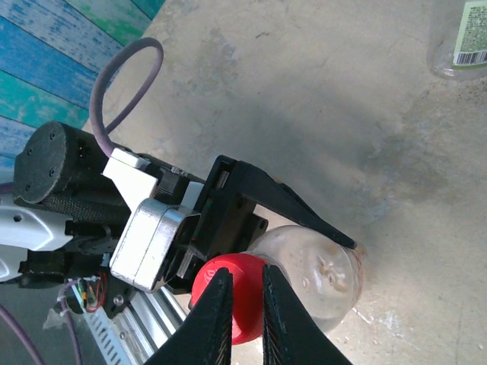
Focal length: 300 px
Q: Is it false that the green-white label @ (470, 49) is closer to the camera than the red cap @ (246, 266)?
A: Yes
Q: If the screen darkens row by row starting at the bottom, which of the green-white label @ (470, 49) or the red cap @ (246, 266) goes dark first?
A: The red cap
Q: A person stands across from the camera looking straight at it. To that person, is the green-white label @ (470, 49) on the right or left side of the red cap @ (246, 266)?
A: Left
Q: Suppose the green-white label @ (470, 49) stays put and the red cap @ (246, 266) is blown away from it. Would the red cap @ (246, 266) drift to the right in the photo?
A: No
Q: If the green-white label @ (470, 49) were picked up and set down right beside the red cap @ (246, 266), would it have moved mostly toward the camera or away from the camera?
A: Toward the camera
